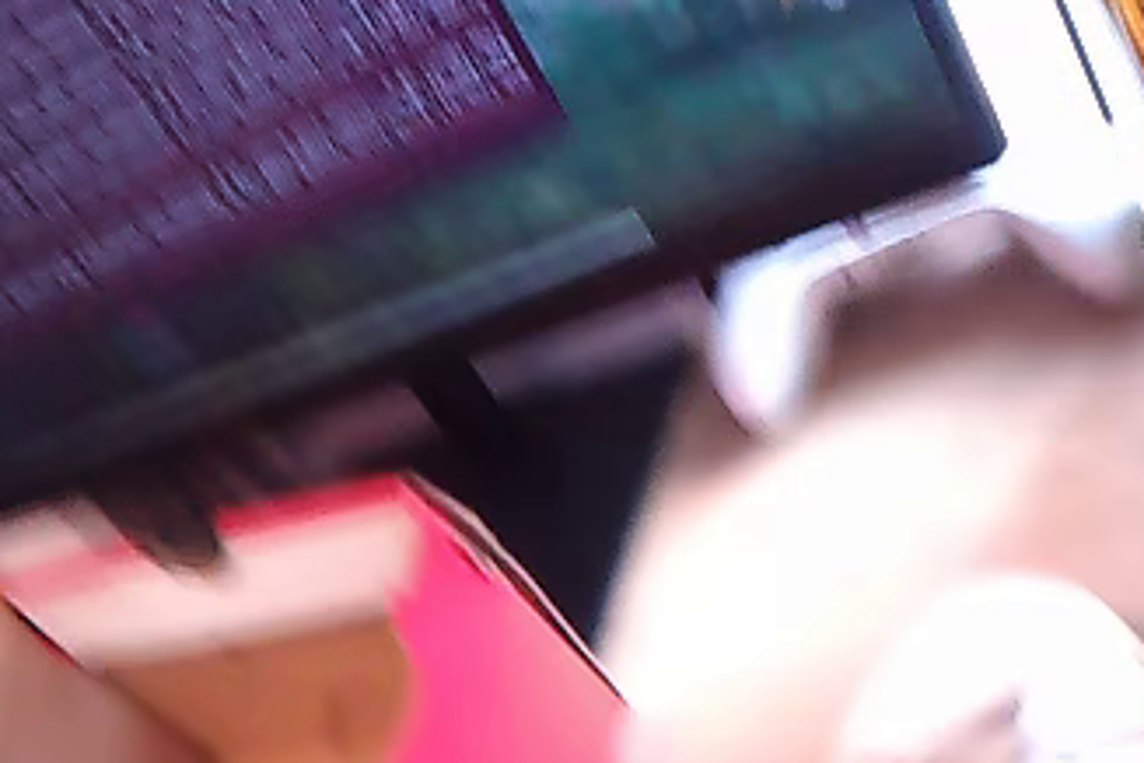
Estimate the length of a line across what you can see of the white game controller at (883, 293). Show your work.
Physical size ≈ 14.9 cm
Edges: (709, 354), (1138, 205)
Size in the image = √((1138 − 709)² + (354 − 205)²) = 454 px
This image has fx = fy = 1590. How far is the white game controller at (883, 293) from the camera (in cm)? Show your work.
Distance = focal length × physical size ÷ size in the image = 1590 × 14.9 ÷ 454 = 52.2 cm
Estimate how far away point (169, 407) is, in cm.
53.9
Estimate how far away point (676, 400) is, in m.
0.605
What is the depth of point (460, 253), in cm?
46.1
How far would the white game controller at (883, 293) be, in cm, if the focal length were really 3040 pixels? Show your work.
Distance = focal length × physical size ÷ size in the image = 3040 × 14.9 ÷ 454 = 99.8 cm
